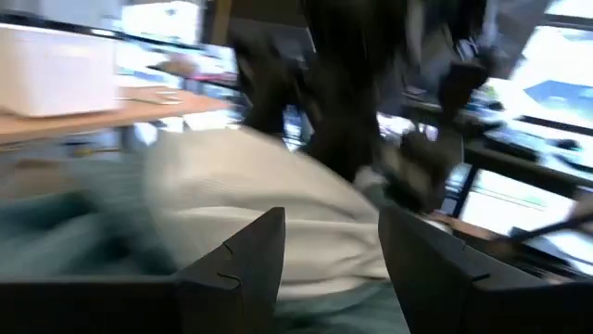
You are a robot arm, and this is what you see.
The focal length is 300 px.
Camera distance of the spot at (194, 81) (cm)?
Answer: I'd say 237.1 centimeters.
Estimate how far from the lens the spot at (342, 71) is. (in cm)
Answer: I'd say 18.3 centimeters.
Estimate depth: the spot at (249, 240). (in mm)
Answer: 76 millimeters from the camera.
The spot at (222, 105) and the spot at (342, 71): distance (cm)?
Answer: About 142.1 centimeters, straight-line.
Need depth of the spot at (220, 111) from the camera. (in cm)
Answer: The camera is 140.7 centimeters from the spot at (220, 111).
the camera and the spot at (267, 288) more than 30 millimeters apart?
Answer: Yes
